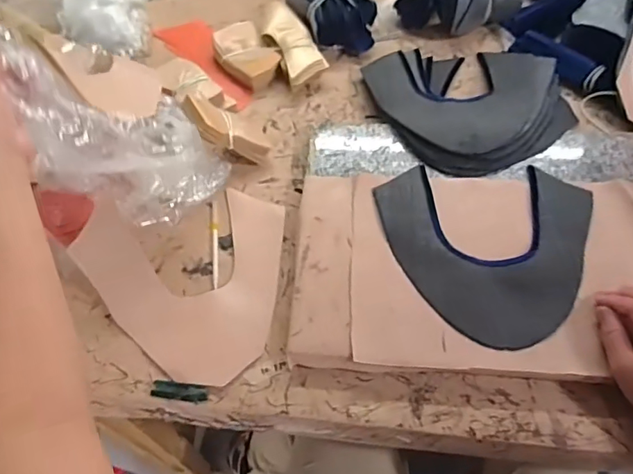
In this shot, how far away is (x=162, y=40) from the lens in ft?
2.443

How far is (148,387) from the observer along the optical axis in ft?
1.570

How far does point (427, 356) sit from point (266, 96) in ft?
1.320

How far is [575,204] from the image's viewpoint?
565mm

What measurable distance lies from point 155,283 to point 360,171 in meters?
0.262

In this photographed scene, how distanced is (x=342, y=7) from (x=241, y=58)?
0.503 ft

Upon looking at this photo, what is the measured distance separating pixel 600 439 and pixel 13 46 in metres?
0.611

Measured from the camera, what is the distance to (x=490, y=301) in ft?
1.651

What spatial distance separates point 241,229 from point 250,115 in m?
0.178

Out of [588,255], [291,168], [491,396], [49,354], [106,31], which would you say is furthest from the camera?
[106,31]

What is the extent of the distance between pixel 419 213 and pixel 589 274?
174 millimetres

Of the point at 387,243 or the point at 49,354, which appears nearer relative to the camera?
the point at 49,354

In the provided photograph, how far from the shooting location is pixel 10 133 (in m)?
0.375

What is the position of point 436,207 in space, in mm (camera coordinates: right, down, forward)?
(133, -33, 576)

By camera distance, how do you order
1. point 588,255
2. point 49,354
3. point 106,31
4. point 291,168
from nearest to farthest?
point 49,354 → point 588,255 → point 291,168 → point 106,31

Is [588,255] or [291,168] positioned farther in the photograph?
[291,168]

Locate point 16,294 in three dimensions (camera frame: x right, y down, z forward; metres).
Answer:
(-0.204, 0.039, 0.336)

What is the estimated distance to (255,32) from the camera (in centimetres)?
72.7

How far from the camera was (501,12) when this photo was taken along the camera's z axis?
2.377ft

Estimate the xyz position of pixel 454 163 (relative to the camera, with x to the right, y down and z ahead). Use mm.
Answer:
(155, -84, 588)

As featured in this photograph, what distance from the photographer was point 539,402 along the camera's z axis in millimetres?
481

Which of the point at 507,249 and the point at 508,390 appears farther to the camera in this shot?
the point at 507,249

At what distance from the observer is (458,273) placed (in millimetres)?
518
